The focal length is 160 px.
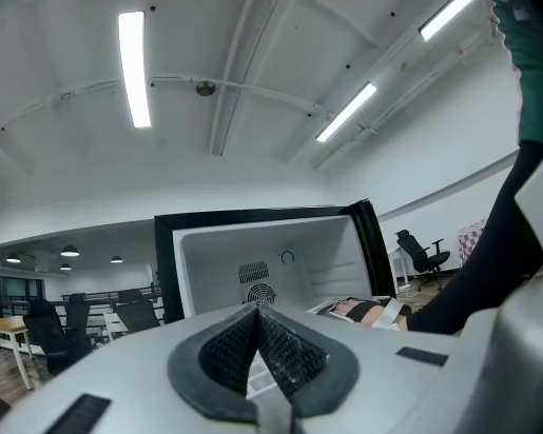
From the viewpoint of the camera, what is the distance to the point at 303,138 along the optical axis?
10.170 ft

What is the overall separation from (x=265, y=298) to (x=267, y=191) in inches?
114.59

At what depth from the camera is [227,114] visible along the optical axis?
2178 mm

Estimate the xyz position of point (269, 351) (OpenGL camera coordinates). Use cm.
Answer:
(0.1, -8.6, -8.2)

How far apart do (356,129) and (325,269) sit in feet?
11.47

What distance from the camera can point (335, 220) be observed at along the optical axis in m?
0.35

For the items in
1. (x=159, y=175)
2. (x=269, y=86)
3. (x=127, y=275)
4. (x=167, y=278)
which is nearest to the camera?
(x=167, y=278)

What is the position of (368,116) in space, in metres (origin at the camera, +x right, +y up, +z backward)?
(1.845, 1.907, -2.555)

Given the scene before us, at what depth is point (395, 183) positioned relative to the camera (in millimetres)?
2760

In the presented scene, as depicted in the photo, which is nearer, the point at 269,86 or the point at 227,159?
the point at 269,86

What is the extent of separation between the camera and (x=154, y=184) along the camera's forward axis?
7.148 feet

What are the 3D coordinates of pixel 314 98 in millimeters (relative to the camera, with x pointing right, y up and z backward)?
(748, 1976, -2329)

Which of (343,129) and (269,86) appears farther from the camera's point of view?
(343,129)

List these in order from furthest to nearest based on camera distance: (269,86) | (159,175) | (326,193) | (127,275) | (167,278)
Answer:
(326,193), (127,275), (159,175), (269,86), (167,278)

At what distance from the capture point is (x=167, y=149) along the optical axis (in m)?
2.42

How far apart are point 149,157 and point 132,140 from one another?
17.13 inches

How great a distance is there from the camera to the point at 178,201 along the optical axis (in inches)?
91.29

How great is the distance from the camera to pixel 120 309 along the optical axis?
109.4 centimetres

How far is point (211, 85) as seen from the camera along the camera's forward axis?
1.24 meters

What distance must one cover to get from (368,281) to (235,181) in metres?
2.88

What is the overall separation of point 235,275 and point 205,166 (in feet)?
9.16

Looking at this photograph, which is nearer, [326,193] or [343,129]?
[343,129]

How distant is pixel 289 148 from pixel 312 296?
3.49 metres
